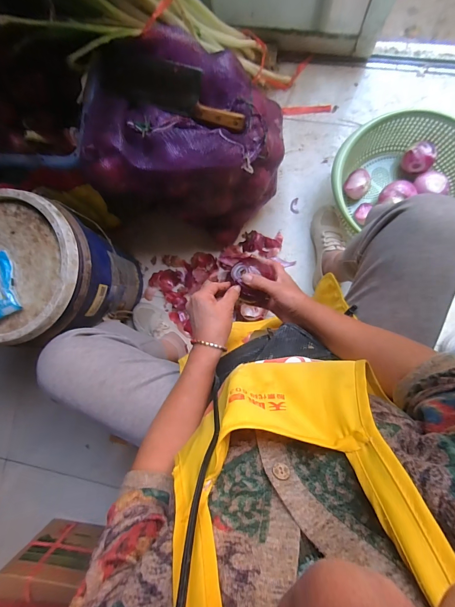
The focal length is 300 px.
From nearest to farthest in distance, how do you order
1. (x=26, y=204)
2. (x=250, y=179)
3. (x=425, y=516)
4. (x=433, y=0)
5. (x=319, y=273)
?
(x=425, y=516)
(x=26, y=204)
(x=250, y=179)
(x=319, y=273)
(x=433, y=0)

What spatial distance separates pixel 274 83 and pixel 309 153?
21.7cm

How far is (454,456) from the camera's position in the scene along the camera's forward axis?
7.67 inches

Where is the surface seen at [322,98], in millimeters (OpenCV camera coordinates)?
(284, -613, 912)

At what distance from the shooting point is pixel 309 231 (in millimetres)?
896

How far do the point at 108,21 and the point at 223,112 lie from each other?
267mm

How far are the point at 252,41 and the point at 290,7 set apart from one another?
0.436ft

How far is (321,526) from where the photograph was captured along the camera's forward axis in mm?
216

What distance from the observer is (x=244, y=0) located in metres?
0.820

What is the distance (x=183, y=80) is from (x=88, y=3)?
7.65 inches

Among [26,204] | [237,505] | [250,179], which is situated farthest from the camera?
[250,179]

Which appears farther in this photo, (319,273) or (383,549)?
(319,273)

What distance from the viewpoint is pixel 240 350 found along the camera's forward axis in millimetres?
513

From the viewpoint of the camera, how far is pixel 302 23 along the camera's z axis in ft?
2.769

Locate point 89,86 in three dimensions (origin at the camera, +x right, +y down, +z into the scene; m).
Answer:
(-0.288, -0.451, 0.634)

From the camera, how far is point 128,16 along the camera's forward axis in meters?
0.600

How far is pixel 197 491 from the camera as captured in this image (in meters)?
0.238

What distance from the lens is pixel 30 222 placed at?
597 millimetres

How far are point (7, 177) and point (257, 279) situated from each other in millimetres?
671

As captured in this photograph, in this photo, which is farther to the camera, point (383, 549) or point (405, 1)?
point (405, 1)

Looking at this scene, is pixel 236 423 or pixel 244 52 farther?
pixel 244 52

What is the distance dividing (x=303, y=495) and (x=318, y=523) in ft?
0.074

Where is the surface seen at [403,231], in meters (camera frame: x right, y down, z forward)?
(0.247, -0.101, 0.426)
